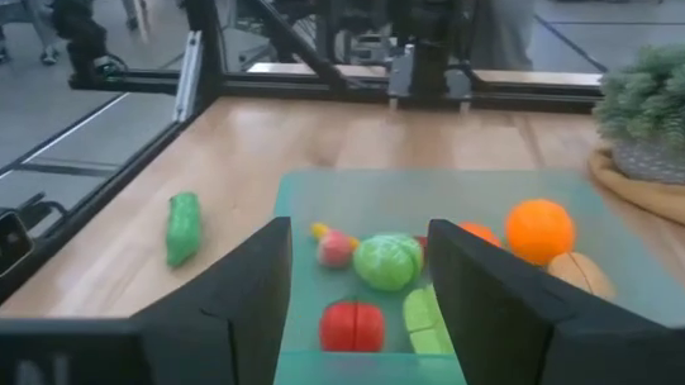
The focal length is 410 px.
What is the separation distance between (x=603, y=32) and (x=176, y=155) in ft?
14.76

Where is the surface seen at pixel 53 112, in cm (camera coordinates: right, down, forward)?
(-204.1, -56.7, 274.7)

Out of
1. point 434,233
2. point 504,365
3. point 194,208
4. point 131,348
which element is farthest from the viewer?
point 194,208

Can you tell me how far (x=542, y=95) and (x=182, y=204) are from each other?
54.0cm

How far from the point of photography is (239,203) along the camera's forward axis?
43.5 centimetres

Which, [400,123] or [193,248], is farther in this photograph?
[400,123]

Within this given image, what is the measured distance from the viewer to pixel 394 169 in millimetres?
491

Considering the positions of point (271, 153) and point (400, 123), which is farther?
point (400, 123)

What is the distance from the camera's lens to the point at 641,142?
0.41 m

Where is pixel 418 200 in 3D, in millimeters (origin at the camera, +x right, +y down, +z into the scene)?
(67, 7, 370)

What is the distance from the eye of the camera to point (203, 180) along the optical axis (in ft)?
1.55

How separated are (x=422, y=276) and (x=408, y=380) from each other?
0.428ft

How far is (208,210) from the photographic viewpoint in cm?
42.4

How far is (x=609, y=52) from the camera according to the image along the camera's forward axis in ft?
11.06

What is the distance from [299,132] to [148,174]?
0.21m

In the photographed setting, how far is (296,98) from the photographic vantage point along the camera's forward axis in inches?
26.36

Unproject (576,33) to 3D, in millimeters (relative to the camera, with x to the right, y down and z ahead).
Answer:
(2167, -1475, 3839)

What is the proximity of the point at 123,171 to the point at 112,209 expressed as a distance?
0.239 feet

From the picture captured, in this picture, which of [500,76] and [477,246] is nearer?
[477,246]

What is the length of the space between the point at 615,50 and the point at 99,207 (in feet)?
13.42

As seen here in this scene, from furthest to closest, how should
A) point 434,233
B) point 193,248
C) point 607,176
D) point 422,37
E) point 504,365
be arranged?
point 422,37
point 607,176
point 193,248
point 434,233
point 504,365

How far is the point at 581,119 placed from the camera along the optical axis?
1.975 ft

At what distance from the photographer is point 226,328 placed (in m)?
0.06
